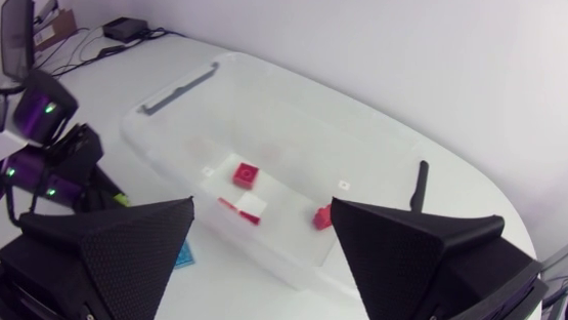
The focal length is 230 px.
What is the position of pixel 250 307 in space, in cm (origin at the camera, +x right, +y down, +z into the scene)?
(-3.9, 19.0, 25.5)

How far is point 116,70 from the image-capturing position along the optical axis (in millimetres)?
533

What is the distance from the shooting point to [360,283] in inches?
3.13

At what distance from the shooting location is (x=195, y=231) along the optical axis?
1.007ft

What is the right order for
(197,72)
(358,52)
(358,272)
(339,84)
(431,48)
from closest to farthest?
(358,272), (197,72), (431,48), (358,52), (339,84)

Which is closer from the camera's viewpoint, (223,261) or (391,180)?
(391,180)

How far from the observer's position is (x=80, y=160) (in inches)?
6.84

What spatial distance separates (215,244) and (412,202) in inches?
9.95

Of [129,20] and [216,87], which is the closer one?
[216,87]

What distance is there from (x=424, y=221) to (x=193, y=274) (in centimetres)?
29.6

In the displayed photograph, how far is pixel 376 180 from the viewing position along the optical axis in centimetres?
27.8

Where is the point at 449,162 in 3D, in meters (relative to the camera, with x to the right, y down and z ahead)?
(0.417, 0.014, 0.476)

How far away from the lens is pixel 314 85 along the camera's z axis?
0.576 metres

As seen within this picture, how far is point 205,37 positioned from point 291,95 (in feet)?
1.890

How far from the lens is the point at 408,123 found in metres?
0.544

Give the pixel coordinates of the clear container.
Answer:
(167,94)

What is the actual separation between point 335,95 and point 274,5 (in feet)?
0.916

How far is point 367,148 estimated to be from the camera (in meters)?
0.264
